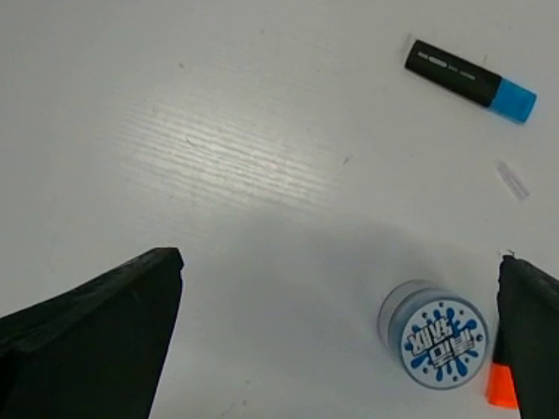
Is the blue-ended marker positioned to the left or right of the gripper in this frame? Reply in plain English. To reach the blue-ended marker, the hand has to go right.
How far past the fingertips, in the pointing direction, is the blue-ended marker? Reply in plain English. Counting only the direction the gripper points, the blue-ended marker is ahead of the jaw tips by 0.274 m.
